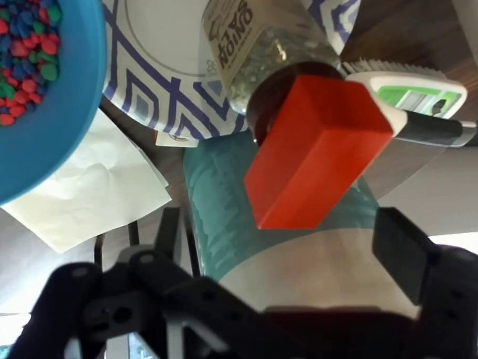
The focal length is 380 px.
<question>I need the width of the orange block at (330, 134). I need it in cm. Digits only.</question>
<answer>3.8</answer>
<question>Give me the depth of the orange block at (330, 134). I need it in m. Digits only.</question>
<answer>0.124</answer>
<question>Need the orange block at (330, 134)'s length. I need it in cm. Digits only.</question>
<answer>6.7</answer>
